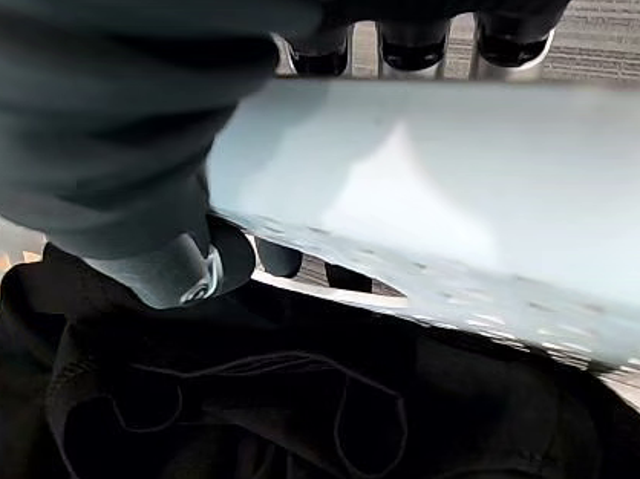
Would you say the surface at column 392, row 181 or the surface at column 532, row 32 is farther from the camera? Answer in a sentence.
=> The farther one is the surface at column 532, row 32.
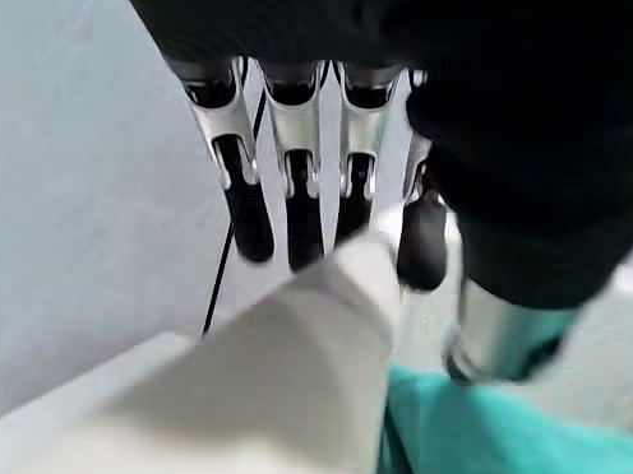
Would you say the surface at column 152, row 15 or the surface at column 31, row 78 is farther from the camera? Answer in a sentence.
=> The farther one is the surface at column 31, row 78.
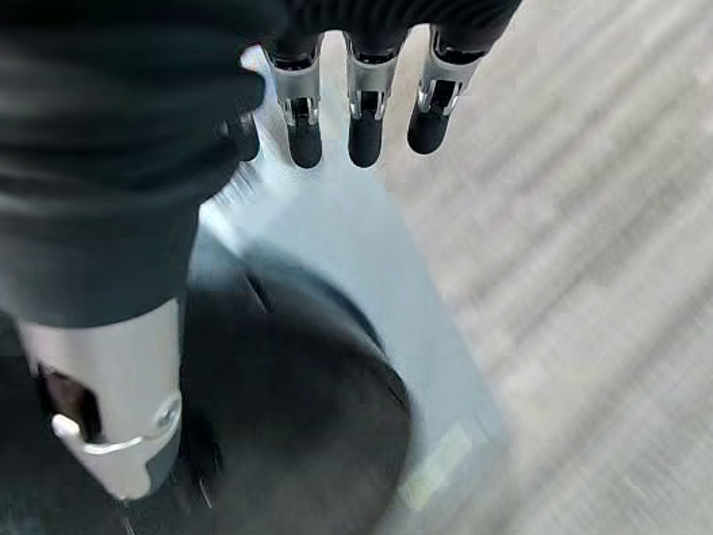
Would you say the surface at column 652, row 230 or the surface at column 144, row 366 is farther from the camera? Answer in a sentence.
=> The farther one is the surface at column 652, row 230.
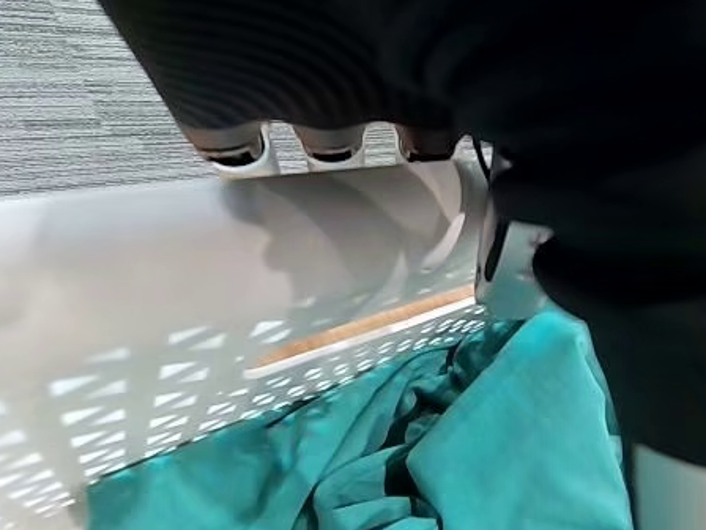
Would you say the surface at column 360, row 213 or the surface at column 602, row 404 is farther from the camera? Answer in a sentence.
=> The farther one is the surface at column 602, row 404.
